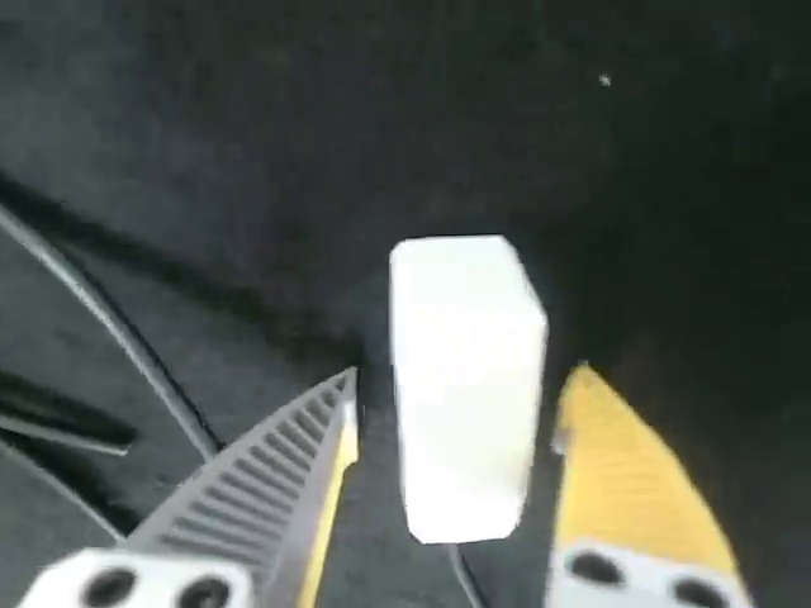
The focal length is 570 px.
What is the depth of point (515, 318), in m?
0.09
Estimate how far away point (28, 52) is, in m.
0.10
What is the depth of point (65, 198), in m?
0.11
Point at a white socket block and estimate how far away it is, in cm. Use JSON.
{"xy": [466, 355], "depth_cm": 9.2}
